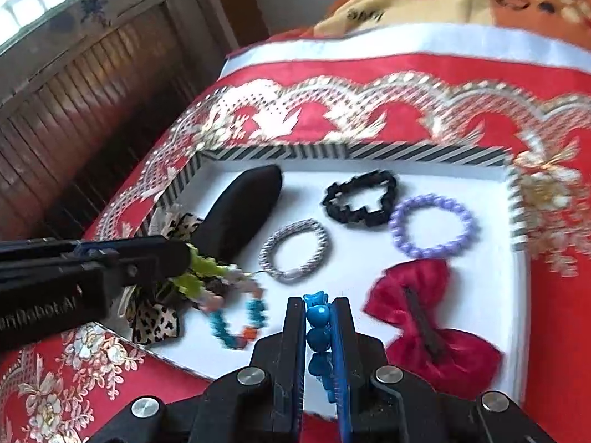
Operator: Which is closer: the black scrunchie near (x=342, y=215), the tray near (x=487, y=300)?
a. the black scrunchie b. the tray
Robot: b
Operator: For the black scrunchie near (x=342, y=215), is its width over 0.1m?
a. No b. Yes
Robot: a
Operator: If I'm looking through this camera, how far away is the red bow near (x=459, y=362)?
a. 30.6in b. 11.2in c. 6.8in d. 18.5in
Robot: c
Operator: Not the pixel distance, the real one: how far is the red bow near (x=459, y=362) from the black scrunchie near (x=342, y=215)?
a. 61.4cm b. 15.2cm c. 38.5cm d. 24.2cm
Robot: b
